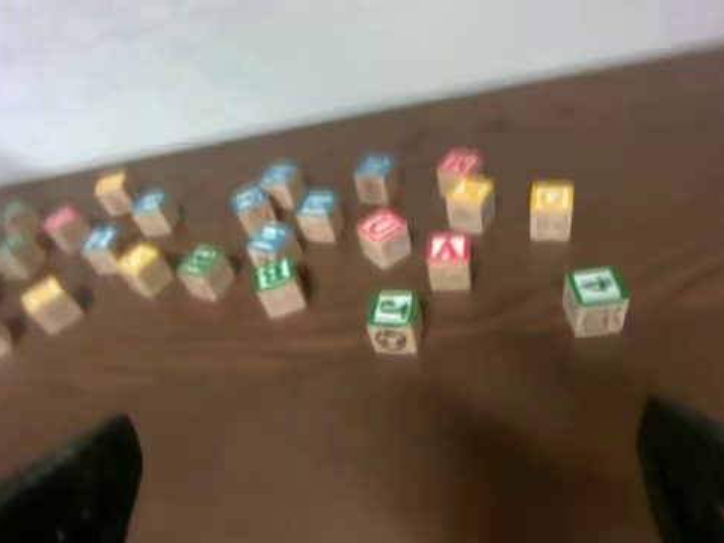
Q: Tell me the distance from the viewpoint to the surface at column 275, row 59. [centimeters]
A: 54.9 cm
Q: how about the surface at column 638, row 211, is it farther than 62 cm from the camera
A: Nope
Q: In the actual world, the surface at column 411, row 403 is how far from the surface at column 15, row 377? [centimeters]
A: 32.3 cm
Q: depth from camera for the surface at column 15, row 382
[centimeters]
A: 39.6 cm
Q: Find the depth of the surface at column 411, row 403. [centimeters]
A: 30.7 cm
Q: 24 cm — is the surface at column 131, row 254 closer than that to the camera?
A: Nope
